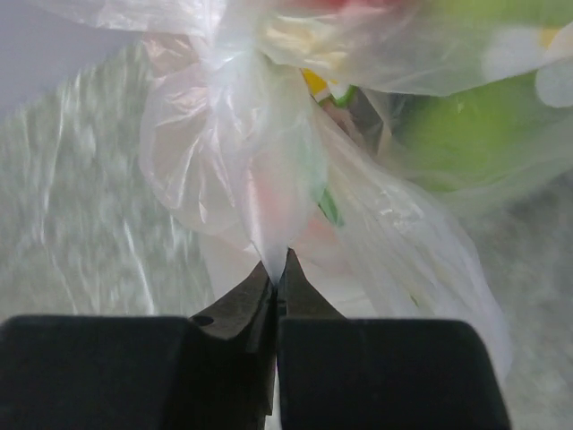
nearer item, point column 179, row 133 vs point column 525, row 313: point column 525, row 313
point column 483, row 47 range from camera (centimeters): 21
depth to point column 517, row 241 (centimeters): 23
